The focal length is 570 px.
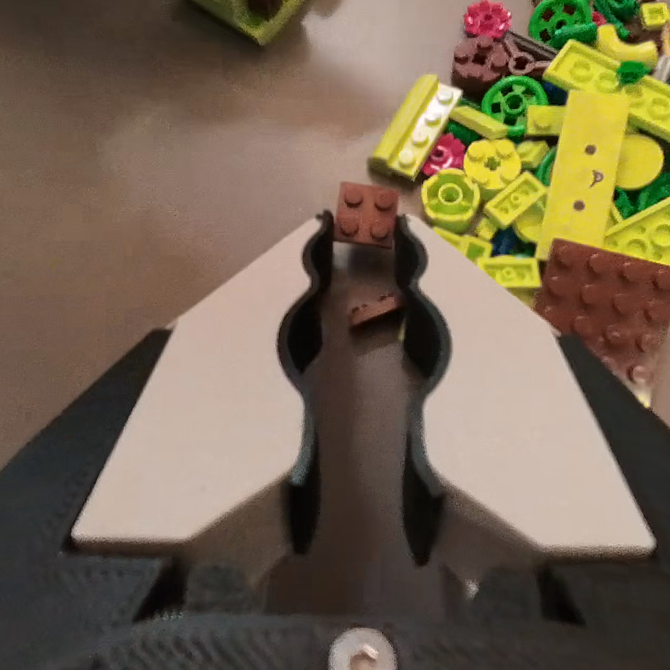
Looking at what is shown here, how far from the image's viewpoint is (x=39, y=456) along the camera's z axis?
0.077 m

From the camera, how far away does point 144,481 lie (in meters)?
0.074

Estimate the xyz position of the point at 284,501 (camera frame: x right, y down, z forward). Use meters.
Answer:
(-0.006, 0.019, 0.073)

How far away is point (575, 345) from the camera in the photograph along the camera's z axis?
91mm

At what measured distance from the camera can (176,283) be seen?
166mm

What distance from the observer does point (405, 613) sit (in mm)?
143

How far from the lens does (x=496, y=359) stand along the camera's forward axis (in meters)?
0.089

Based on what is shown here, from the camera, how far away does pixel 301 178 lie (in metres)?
0.169

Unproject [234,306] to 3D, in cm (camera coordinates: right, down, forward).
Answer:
(-1.7, -0.6, 10.1)

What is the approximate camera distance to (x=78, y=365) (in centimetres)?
16.4

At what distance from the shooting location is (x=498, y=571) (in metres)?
0.063

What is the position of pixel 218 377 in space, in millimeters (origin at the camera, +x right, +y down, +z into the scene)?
(-17, 6, 88)
